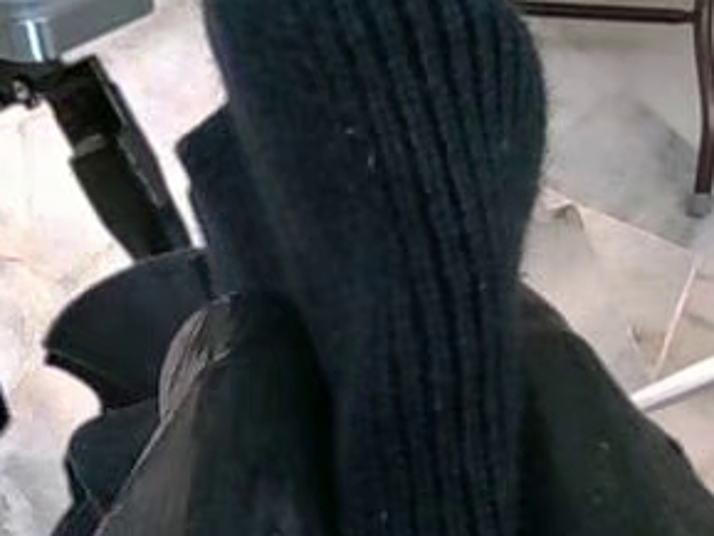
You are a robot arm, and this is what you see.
Quick one: depth of the spot at (327, 507)? (Unit: m)
=> 0.061 m
Checking: how far is the spot at (623, 248) from my camera right now? (Unit: m)
=> 1.136 m
How far off is the spot at (77, 35) from whoever took this picture? (Unit: m)
=> 0.207 m
